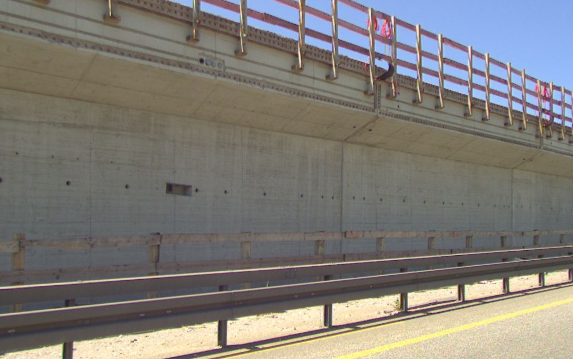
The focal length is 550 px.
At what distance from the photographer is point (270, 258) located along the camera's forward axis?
10.1 meters

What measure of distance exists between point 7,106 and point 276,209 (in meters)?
6.03

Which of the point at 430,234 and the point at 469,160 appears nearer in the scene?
the point at 430,234

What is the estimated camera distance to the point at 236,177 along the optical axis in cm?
1158

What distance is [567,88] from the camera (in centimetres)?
2212

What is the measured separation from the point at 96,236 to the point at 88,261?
1.66 m

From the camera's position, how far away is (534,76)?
798 inches

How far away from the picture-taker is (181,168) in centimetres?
1060

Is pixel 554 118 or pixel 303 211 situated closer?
pixel 303 211

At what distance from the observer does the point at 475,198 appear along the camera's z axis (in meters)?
19.1

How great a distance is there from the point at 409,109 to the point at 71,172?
8.94 metres

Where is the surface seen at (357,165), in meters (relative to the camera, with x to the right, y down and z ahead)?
(1.79, -0.33, 14.63)

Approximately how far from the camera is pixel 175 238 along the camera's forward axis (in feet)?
28.1

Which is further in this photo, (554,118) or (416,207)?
(554,118)

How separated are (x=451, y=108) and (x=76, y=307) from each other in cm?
1207

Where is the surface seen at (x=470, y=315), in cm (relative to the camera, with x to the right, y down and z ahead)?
(289, 208, 904)

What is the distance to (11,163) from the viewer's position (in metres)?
8.24

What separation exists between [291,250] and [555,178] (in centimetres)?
1602

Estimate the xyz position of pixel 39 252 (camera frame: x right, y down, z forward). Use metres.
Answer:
(-3.95, 1.12, 8.45)

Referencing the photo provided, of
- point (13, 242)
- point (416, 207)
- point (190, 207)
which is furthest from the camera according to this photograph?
point (416, 207)

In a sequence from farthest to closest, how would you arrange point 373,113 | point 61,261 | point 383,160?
point 383,160
point 373,113
point 61,261

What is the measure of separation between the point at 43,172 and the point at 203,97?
10.7ft

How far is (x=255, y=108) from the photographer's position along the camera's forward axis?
449 inches
